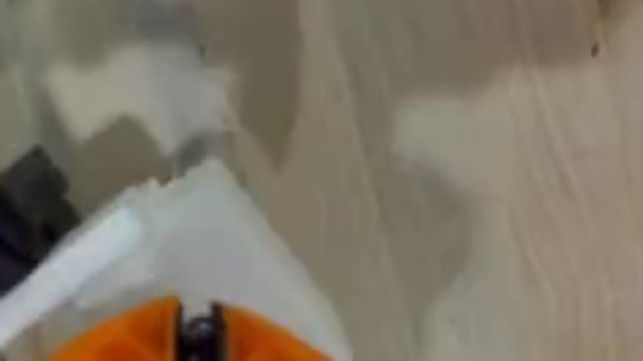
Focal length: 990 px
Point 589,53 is 0.0 inches above the work surface.
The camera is 15.0 inches above the work surface.
